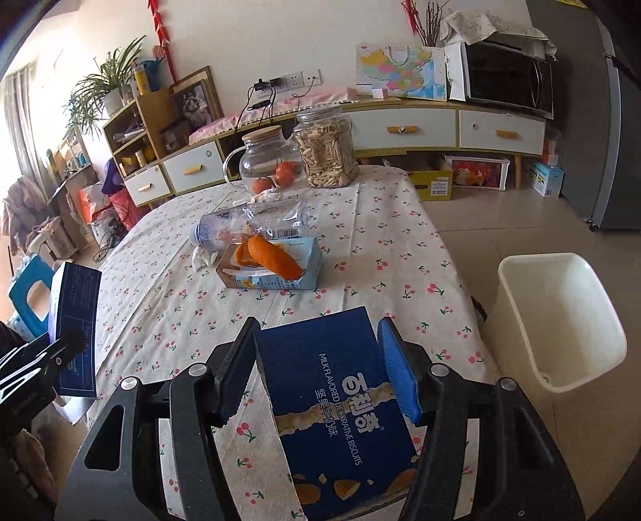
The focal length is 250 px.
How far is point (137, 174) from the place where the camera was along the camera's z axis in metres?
1.080

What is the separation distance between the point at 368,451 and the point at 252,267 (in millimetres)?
237

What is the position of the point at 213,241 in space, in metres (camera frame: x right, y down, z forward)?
(-0.145, -0.028, 0.313)

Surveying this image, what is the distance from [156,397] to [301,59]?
132.2 centimetres

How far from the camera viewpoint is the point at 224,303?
0.902ft

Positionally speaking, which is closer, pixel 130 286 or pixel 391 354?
pixel 391 354

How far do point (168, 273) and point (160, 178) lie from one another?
109.2 cm

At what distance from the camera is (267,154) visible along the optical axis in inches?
17.68

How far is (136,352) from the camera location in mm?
231

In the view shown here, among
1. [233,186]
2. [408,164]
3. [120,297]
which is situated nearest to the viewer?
[120,297]

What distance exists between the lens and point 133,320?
27.1 centimetres

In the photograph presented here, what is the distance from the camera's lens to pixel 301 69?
0.936 meters

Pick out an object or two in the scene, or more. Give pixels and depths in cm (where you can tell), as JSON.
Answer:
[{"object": "light-blue carton", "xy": [280, 276], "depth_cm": 24.4}, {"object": "crumpled tissue", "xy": [202, 256], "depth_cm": 33.5}, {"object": "crushed clear bottle", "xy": [248, 224]}, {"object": "white bin", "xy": [561, 320]}, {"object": "blue stool", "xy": [28, 296]}, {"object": "microwave", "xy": [506, 78]}]

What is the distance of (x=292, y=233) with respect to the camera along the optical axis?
30.1 centimetres

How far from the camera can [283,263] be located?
24.3 cm

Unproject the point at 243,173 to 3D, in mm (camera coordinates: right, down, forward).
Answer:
(-160, -183, 476)

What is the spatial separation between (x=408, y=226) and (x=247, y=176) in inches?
13.20

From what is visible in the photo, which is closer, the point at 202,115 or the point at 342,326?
the point at 342,326
